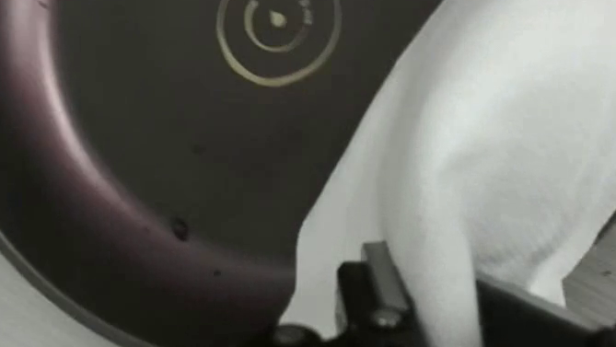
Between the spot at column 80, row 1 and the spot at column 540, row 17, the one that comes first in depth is the spot at column 540, row 17.
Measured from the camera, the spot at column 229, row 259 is 0.328 m away.
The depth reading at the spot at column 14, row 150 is 0.314 m.
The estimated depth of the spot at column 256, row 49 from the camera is 0.319 m.
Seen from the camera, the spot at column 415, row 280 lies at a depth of 0.147 m.
